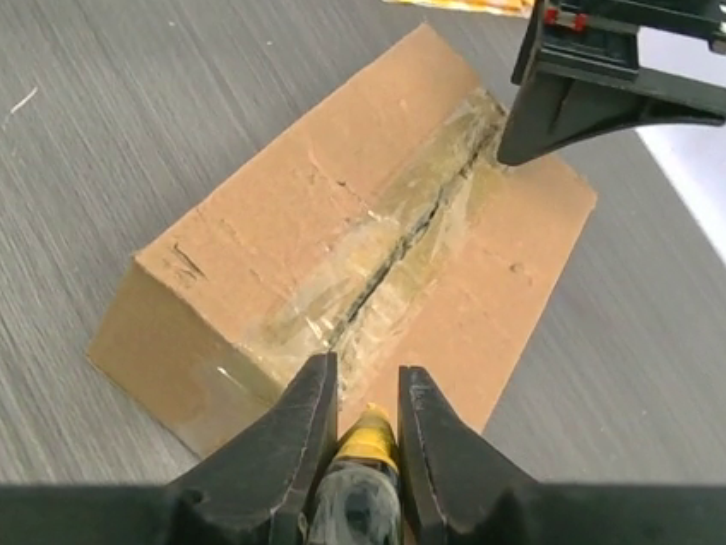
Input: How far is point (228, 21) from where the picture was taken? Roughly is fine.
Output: roughly 495 mm
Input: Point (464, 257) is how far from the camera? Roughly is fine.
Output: roughly 352 mm
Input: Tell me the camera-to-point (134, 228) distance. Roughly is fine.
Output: roughly 381 mm
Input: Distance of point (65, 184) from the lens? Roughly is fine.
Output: roughly 373 mm
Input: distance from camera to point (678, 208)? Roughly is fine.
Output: roughly 710 mm
